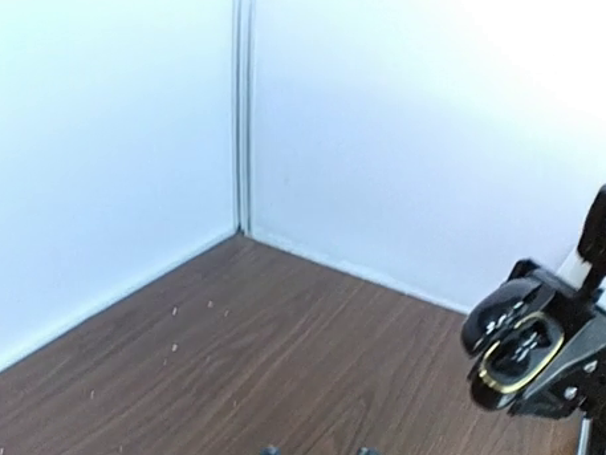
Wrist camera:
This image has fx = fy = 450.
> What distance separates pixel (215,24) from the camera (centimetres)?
75.9 centimetres.
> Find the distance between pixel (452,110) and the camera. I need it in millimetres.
654 millimetres.
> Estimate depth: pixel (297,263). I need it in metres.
0.822 metres.
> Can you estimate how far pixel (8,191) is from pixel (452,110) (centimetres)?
66.2 centimetres.
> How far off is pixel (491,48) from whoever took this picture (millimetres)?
586 millimetres.
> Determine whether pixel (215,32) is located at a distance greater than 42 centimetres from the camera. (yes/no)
Yes.
